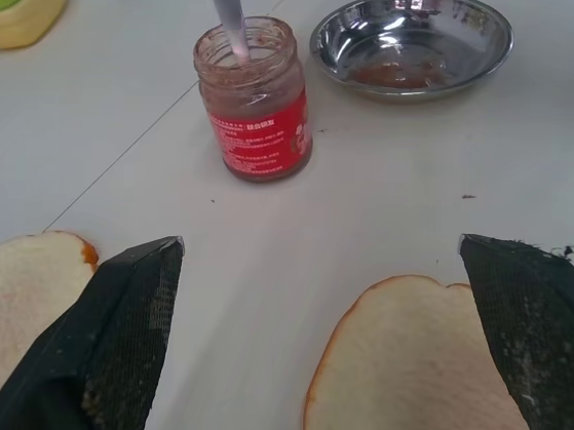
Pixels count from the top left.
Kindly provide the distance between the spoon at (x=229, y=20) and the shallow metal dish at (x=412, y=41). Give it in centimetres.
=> Around 17.6 centimetres.
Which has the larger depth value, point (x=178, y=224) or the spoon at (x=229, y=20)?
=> Point (x=178, y=224).
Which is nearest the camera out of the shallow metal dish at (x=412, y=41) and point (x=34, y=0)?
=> Should be the shallow metal dish at (x=412, y=41).
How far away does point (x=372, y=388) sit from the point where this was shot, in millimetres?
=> The depth is 154 millimetres.
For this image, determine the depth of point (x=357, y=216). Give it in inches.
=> Its depth is about 8.8 inches.
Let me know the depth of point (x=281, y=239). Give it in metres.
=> About 0.220 metres from the camera.
